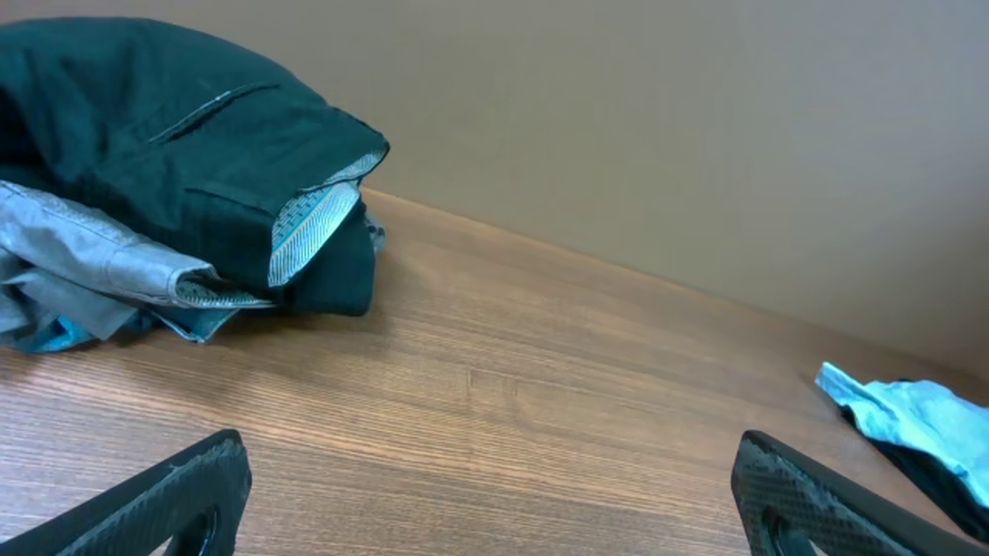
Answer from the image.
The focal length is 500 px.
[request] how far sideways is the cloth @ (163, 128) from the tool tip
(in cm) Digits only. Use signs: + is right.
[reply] -20.0
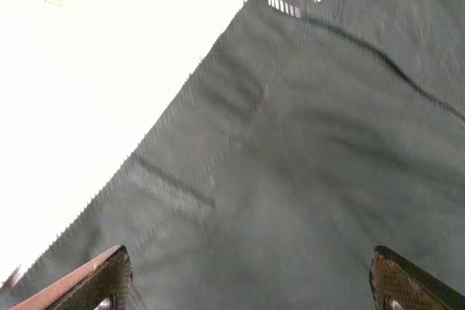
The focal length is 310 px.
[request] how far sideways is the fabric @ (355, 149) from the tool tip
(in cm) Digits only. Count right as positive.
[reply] 6.4
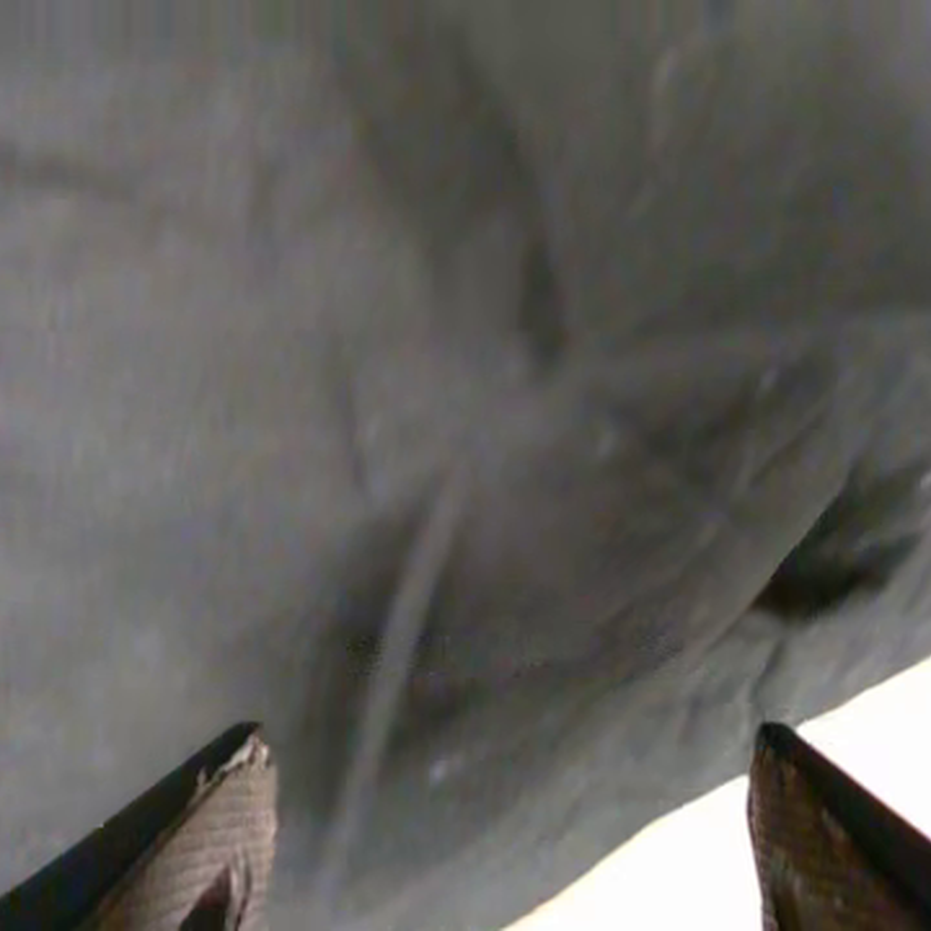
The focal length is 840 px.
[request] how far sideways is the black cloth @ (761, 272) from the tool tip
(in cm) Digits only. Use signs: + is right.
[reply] 4.9
